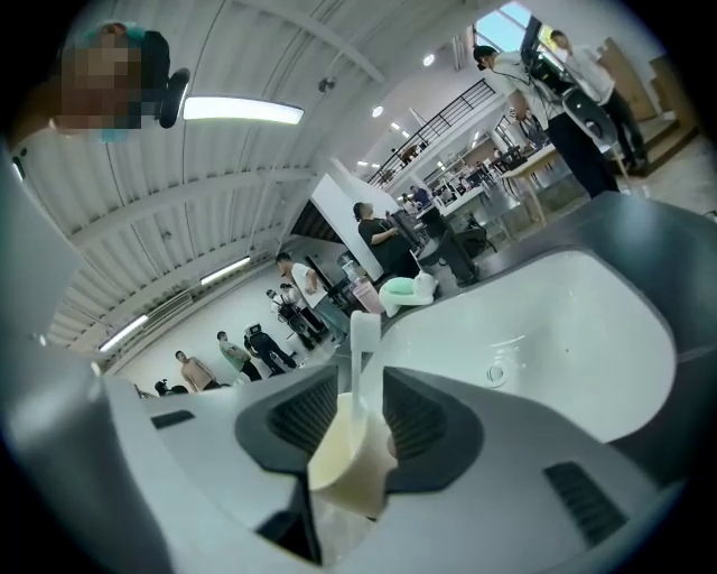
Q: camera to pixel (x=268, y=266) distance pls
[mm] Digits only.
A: 4197
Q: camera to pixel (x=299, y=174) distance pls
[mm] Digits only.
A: 2382
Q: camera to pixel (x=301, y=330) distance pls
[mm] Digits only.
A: 3538
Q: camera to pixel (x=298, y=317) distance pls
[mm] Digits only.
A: 3530
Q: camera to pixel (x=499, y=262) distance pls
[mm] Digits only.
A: 297
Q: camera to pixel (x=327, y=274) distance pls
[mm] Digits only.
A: 4636
